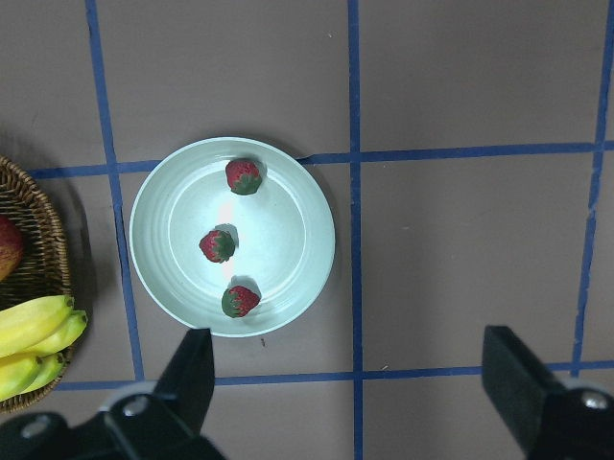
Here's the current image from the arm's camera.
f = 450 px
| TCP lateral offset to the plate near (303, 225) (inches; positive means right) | -1 |
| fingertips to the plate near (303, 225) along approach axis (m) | 0.29 |
